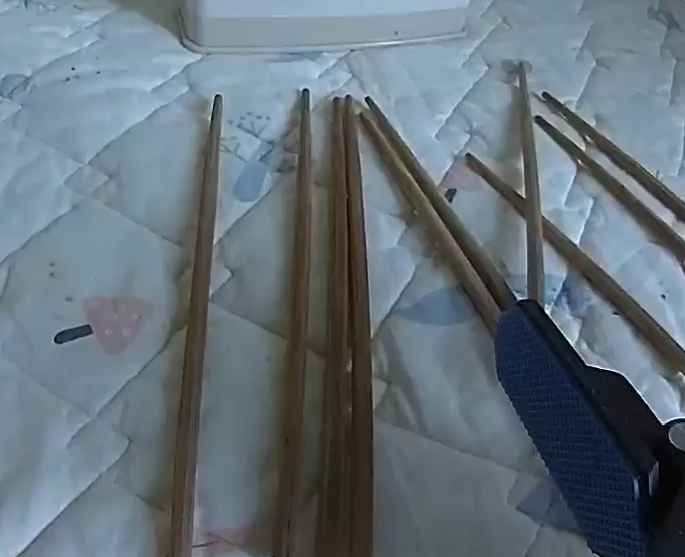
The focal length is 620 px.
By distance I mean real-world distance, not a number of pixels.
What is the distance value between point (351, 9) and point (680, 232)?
23.1 centimetres

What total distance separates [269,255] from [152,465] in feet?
0.330

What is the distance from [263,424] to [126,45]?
9.48 inches

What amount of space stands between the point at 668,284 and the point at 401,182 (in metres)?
0.145

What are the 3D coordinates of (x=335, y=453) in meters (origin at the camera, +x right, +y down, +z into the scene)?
(-0.001, 0.060, 0.207)

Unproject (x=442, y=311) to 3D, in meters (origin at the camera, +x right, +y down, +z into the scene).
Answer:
(0.041, 0.014, 0.252)

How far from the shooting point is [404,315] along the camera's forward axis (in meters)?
0.248

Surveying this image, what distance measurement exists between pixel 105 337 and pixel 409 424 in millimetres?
114

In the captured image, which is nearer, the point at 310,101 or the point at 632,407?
the point at 632,407

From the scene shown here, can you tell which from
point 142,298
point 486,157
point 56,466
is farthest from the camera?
point 486,157

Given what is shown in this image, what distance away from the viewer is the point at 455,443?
0.713 feet

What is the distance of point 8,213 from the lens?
0.786 ft

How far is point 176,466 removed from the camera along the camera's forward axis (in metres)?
0.194

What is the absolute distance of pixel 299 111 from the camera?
314mm

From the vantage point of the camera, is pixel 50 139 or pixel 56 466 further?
pixel 50 139

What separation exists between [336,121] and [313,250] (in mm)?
86

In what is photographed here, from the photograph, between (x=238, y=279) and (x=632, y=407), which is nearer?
(x=632, y=407)

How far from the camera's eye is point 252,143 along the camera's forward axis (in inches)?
11.57

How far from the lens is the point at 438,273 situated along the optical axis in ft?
0.865

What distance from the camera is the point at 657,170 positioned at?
33.3cm

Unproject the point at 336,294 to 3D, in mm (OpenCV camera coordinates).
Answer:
(-2, 6, 247)

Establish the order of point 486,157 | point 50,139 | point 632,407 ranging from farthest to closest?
point 486,157 > point 50,139 > point 632,407

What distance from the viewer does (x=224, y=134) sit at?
294mm
